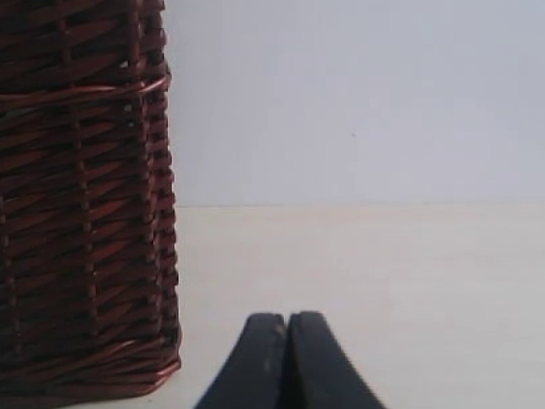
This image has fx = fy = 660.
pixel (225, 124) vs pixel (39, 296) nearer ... Pixel (39, 296).
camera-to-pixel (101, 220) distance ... 36.0 cm.
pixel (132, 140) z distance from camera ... 34.5 cm.
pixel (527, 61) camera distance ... 61.2 cm.
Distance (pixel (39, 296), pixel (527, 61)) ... 47.8 cm.
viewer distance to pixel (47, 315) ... 37.6 cm.
